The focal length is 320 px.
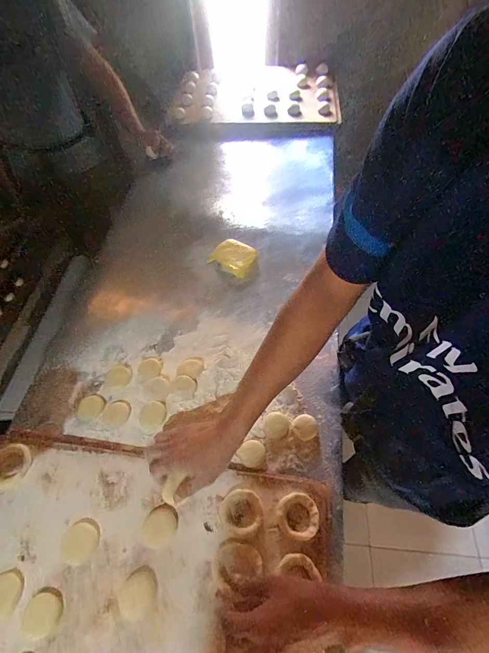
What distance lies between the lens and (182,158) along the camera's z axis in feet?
3.73

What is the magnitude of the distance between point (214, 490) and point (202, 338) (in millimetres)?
298

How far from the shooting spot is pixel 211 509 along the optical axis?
51.1cm

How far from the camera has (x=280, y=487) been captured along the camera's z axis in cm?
52.6

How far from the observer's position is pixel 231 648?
38.2 cm

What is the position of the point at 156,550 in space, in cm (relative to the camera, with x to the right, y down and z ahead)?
(-13.3, 33.9, 48.1)

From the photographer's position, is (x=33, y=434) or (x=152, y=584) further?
(x=33, y=434)

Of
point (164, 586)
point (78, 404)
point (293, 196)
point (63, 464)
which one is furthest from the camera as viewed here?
point (293, 196)

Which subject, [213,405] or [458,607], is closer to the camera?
[458,607]

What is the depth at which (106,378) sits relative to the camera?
65.5cm

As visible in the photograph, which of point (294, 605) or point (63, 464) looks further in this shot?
point (63, 464)

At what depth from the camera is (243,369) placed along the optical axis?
65.6 cm

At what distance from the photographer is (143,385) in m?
0.63

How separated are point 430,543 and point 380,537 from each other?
0.17 meters

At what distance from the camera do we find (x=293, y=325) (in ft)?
1.56

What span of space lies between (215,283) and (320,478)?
47.7 cm

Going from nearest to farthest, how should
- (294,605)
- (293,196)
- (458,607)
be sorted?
(458,607)
(294,605)
(293,196)

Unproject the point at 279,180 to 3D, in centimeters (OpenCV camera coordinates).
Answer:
(11.1, -46.2, 100.7)

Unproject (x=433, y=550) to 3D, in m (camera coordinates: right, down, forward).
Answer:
(0.690, 0.819, 1.162)

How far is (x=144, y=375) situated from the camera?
0.65 metres

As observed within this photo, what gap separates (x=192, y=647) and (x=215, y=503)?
168 millimetres

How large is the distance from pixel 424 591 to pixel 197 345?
0.51m

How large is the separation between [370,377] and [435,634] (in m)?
0.31
